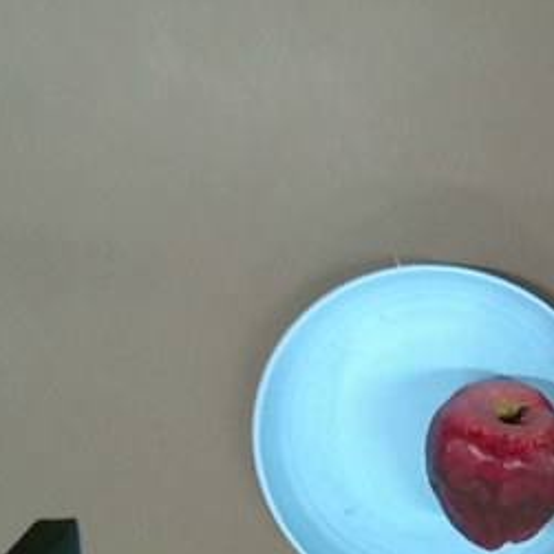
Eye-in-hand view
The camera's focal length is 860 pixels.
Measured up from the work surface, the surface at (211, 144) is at 0.000m.
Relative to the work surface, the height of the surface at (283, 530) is 0.022m.
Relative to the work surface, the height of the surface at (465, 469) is 0.063m.
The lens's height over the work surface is 0.466m.
